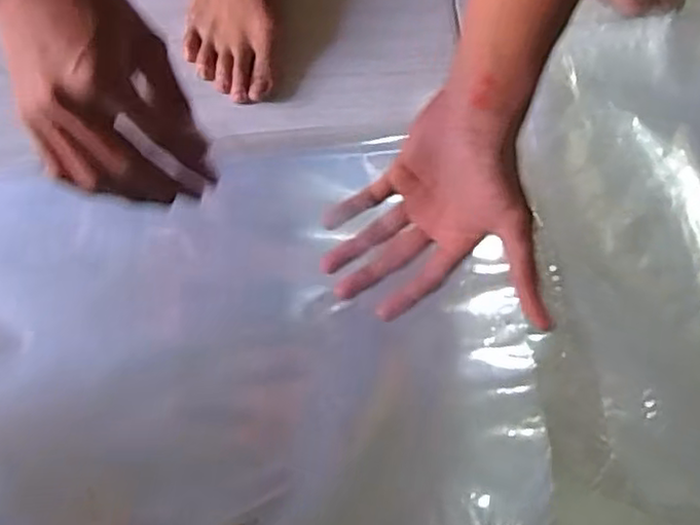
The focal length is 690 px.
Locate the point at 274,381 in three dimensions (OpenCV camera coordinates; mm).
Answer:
(-59, 92, 555)

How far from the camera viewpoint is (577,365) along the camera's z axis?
574 millimetres

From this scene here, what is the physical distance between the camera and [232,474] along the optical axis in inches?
20.77

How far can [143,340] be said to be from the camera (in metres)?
0.55

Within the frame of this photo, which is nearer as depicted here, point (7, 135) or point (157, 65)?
point (157, 65)

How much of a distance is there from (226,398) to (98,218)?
18.1 centimetres

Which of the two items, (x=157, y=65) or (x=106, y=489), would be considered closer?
(x=157, y=65)

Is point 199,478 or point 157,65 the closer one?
point 157,65

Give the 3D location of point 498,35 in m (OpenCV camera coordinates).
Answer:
(0.078, -0.121, 0.353)

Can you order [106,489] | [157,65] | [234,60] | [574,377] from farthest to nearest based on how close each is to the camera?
[234,60] → [574,377] → [106,489] → [157,65]

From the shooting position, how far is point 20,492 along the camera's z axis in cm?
50.7

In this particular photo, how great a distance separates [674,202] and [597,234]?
0.08 m

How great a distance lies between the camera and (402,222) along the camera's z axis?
472 mm

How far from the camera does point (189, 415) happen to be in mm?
540

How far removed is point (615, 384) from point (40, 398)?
446mm

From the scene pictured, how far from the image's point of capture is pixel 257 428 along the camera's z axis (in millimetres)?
542

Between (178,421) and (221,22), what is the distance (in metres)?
0.36

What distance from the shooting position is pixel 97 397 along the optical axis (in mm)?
536

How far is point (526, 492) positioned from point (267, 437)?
0.19 metres

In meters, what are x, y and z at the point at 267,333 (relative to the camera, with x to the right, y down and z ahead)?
(-0.067, 0.055, 0.565)

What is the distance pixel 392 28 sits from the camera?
0.69 metres

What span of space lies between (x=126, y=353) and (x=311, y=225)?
0.18 metres

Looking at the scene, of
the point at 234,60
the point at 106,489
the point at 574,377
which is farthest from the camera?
the point at 234,60
